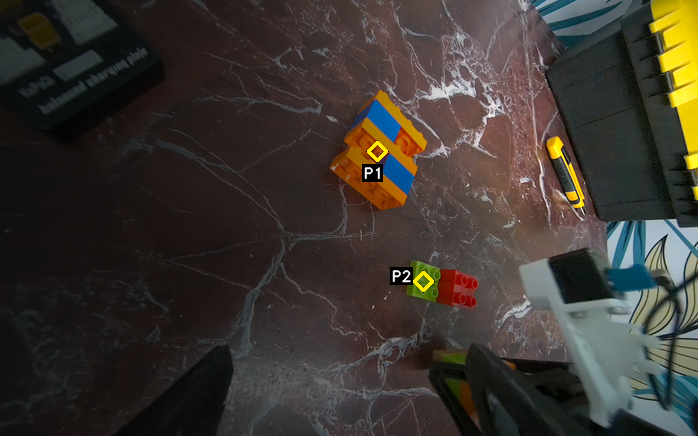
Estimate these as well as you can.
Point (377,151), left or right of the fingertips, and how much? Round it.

1in to the right

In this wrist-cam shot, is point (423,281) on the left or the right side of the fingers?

right

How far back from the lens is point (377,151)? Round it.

roughly 8in

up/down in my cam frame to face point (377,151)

up

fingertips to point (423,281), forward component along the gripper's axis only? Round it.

roughly 5in

